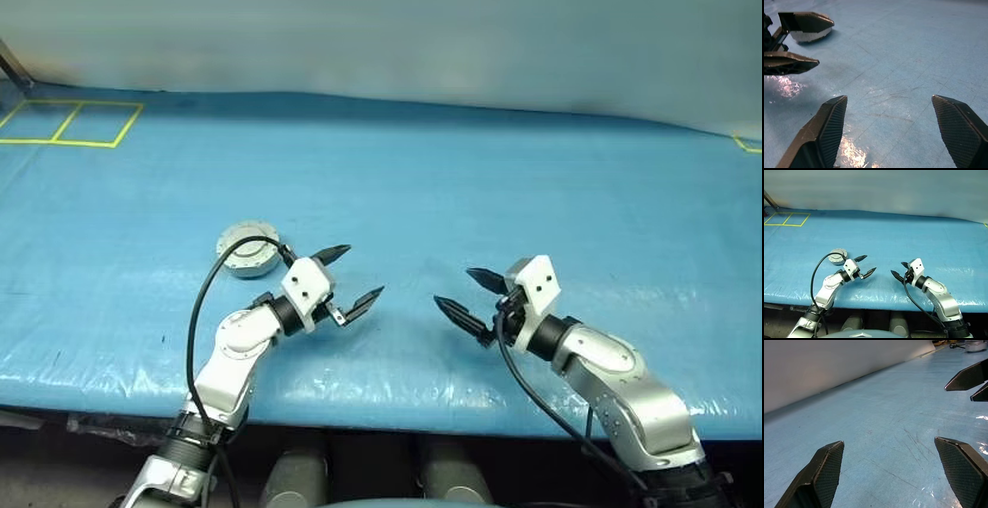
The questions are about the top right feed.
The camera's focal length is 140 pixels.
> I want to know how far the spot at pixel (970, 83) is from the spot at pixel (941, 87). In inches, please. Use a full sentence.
The actual distance between the spot at pixel (970, 83) and the spot at pixel (941, 87) is close to 1.7 in.
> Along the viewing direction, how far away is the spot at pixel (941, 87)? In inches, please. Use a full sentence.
The estimated depth of the spot at pixel (941, 87) from the camera is 7.6 in.
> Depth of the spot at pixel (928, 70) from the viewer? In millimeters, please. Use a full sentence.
The spot at pixel (928, 70) appears at a camera distance of 216 mm.
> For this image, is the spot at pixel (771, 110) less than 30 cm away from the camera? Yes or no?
Yes.
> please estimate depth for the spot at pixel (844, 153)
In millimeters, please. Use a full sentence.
Relative to the camera, the spot at pixel (844, 153) sits at a depth of 139 mm.
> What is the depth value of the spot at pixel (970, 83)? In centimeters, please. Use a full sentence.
The estimated depth of the spot at pixel (970, 83) from the camera is 19.5 cm.
